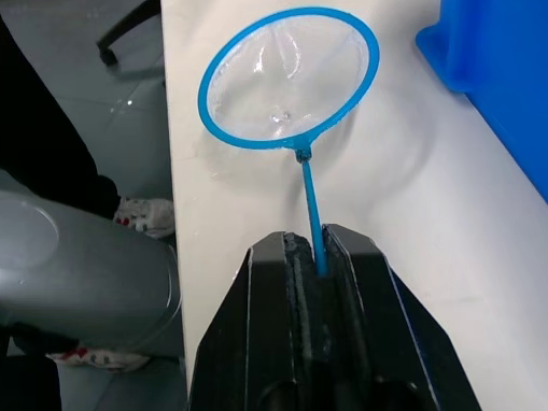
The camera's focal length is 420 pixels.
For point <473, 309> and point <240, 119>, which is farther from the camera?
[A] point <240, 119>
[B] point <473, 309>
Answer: A
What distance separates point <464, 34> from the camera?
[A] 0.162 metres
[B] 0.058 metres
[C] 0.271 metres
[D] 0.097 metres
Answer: A
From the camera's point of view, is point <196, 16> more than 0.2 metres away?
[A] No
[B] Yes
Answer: B
